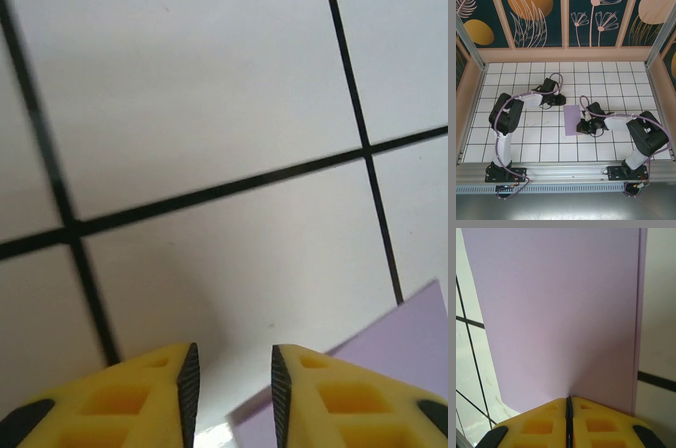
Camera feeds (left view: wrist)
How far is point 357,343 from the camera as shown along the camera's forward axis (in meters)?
0.124

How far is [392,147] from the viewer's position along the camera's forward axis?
0.442ft

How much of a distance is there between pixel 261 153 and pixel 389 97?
0.062 metres

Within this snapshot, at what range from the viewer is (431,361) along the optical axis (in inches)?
5.57

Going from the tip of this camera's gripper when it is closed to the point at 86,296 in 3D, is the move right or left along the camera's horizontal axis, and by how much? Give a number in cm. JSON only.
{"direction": "left", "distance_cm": 3.5}

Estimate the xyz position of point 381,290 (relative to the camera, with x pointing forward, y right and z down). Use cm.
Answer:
(13.0, 5.7, 2.4)

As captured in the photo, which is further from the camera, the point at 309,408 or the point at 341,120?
the point at 341,120

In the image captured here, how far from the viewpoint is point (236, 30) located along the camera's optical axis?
10.7 cm

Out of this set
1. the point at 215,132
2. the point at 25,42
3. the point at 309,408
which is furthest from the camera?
the point at 215,132

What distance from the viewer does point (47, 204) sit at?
8.4 cm

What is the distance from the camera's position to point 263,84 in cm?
11.0

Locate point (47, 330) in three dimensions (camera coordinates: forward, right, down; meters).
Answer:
(0.083, -0.040, 0.024)

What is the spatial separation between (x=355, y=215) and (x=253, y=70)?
0.190 feet

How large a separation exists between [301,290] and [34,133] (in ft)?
0.278

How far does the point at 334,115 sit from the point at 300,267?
0.052m

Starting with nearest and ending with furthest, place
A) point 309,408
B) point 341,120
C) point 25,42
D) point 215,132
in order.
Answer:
1. point 309,408
2. point 25,42
3. point 215,132
4. point 341,120

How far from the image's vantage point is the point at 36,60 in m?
0.084

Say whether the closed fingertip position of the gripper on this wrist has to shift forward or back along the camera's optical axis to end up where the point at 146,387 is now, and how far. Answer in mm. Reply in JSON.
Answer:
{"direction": "back", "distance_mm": 24}

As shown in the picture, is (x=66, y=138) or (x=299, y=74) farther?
(x=299, y=74)

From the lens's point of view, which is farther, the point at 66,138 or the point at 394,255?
the point at 394,255

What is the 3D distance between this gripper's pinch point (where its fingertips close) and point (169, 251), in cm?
3.3

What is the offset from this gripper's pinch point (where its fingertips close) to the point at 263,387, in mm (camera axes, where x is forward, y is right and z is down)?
(14, 9, 13)

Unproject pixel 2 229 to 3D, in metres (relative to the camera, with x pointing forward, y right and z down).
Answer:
(0.080, -0.048, 0.001)

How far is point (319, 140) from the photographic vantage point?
11.9 cm

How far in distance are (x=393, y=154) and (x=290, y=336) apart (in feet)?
0.252

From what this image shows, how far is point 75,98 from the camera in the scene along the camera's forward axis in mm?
87

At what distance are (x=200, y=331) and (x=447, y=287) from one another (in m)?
0.108
